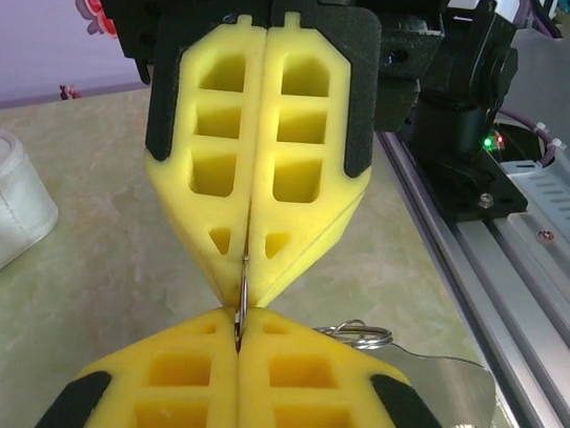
what move, relative to the hand itself, reaches the flat silver key @ x=444, y=379
A. 12.7 cm right; 16.1 cm up; 9.3 cm forward
B. 12.7 cm right; 16.1 cm down; 9.3 cm forward
C. 12.7 cm left; 16.1 cm up; 9.3 cm forward
D. 12.7 cm left; 16.1 cm down; 9.3 cm forward
Answer: B.
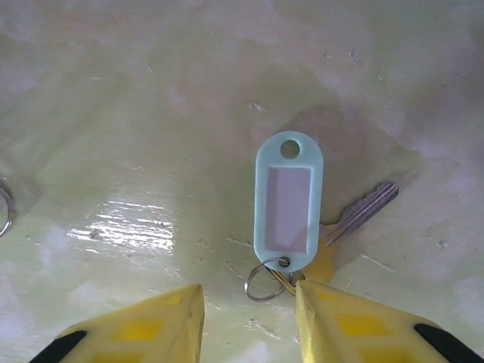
what move, relative to the hand itself, reaches the pale green oval plastic tag @ x=289, y=198
A. 1.4 cm right; 2.5 cm up; 2.0 cm forward
B. 1.4 cm right; 2.5 cm down; 2.0 cm forward
Answer: A.
